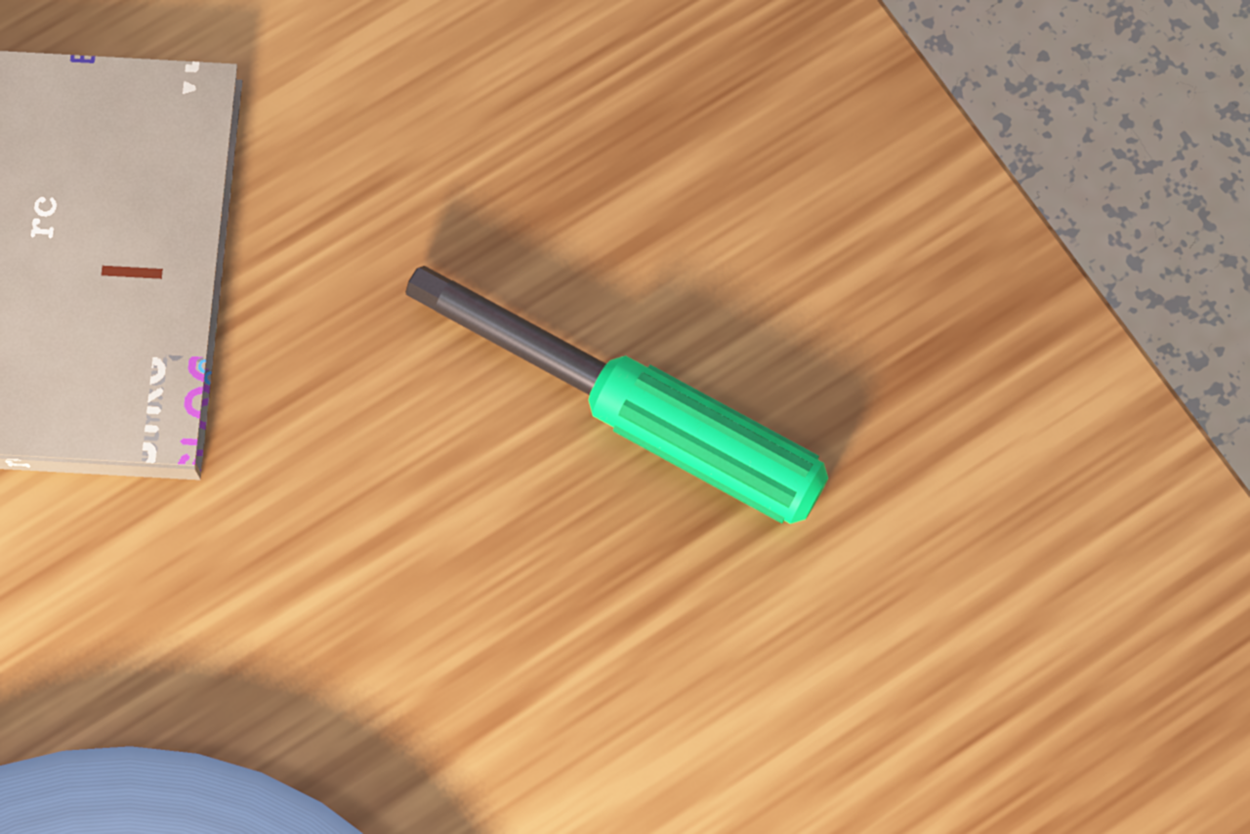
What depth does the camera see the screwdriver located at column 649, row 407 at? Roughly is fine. 69 centimetres.
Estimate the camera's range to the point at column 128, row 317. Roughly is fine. 71 centimetres.
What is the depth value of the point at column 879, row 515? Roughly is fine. 71 centimetres.
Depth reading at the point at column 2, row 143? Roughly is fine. 72 centimetres.
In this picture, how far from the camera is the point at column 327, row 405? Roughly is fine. 71 centimetres.
